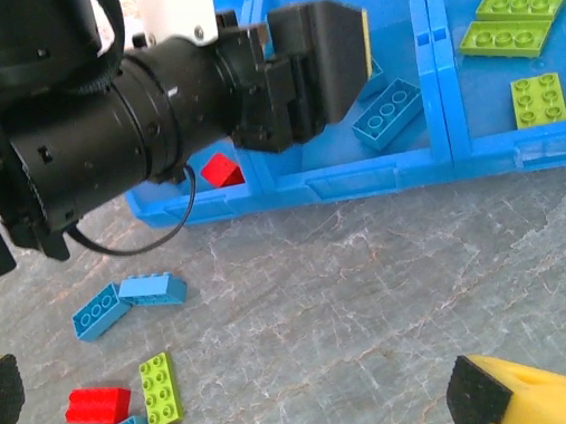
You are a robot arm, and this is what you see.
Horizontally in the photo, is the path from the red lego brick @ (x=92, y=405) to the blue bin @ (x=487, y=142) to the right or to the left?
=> Right
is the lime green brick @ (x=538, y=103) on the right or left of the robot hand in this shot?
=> Right
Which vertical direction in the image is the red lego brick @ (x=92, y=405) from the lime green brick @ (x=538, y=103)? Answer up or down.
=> Down
